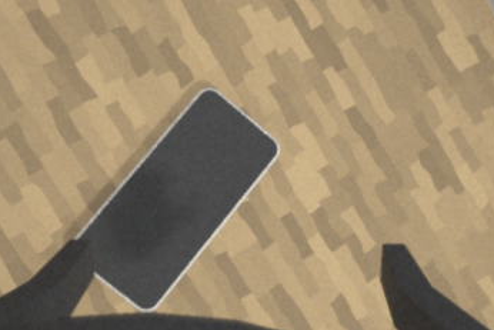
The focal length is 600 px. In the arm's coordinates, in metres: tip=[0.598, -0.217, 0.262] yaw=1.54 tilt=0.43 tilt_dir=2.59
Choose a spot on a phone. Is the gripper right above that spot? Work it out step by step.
Phone: at (177, 199)
Spot straight below the gripper: (175, 206)
Error right in the image ≈ 0.001 m
Error up in the image ≈ 0.005 m
Image right, in the arm's axes = (cos(yaw), sin(yaw)) = (cos(1.54), sin(1.54)) = (0.031, 1.000)
Image up, in the arm's axes = (-sin(yaw), cos(yaw)) = (-1.000, 0.031)
Move = error right × image right + error up × image up = 0.001 × (0.031, 1.000) + 0.005 × (-1.000, 0.031) = (-0.005, 0.001) m
Goal = tip + move = (0.598, -0.217) + (-0.005, 0.001) = (0.593, -0.216) m
Length of the move = √((-0.005)² + 0.001²) = 0.005 m
Lined up (within 0.02 m)? 0.005 < 0.02, so yes
